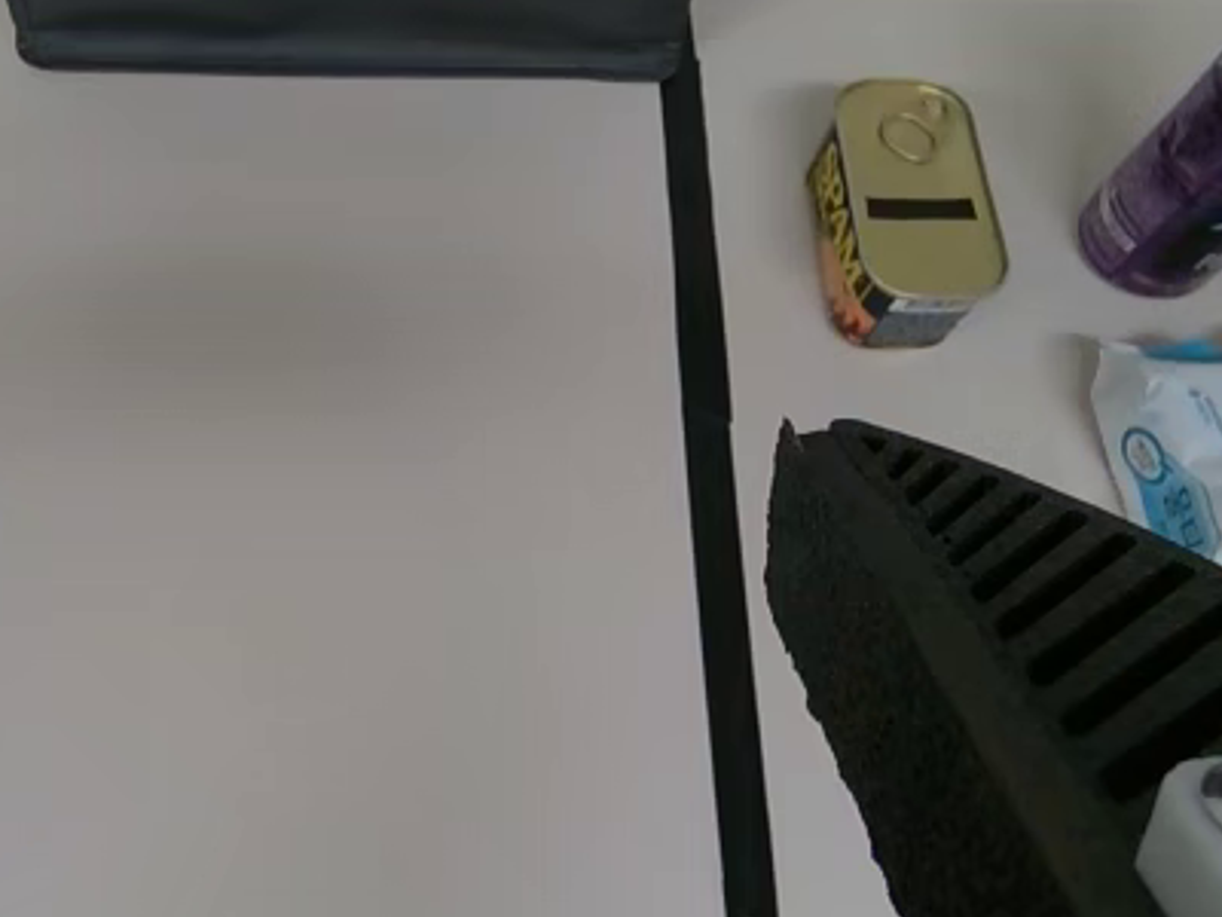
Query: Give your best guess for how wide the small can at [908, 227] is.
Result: 64 mm
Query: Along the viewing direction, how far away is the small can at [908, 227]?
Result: 456 mm
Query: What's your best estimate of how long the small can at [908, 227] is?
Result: 109 mm
